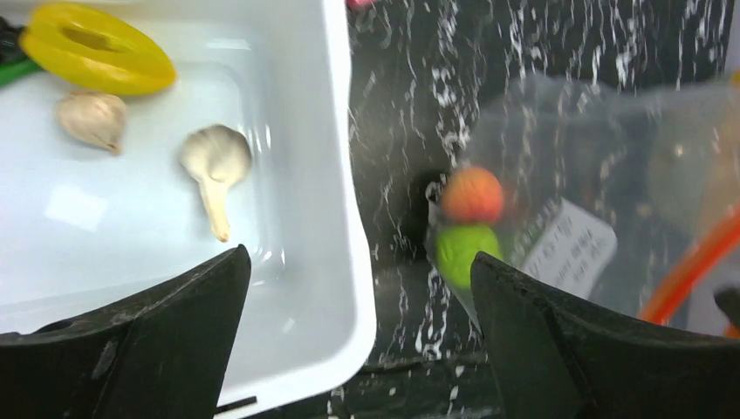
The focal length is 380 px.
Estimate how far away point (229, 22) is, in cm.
33.7
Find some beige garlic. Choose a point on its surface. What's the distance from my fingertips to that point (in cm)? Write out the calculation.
Where the fingertips would meet: pixel (358, 261), depth ≈ 14.9 cm
Beige garlic: pixel (91, 111), depth ≈ 28.0 cm
Forward = object depth - fingertip depth = 28.0 - 14.9 = 13.1 cm
Right of the fingertips ≈ -20.3 cm
Down from the fingertips ≈ -9.5 cm
Distance = √(forward² + right² + down²) = √(13.1² + (-20.3)² + (-9.5)²) = 26.0 cm
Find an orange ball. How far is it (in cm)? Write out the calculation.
Location: (474, 191)
Edges: (443, 193), (503, 195)
Size in pixels = √((503 - 443)² + (195 - 193)²) = 60 px
Actual size ≈ 6.0 cm
Depth = focal length · actual size / size in pixels = 380 · 6.0 / 60 = 38.0 cm
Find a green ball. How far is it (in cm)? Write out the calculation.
Location: (463, 240)
Edges: (440, 273), (490, 229)
Size in pixels = √((490 - 440)² + (273 - 229)²) = 67 px
Actual size ≈ 6.6 cm
Depth = focal length · actual size / size in pixels = 380 · 6.6 / 67 = 37.4 cm
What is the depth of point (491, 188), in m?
0.376
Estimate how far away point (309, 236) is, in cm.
34.0
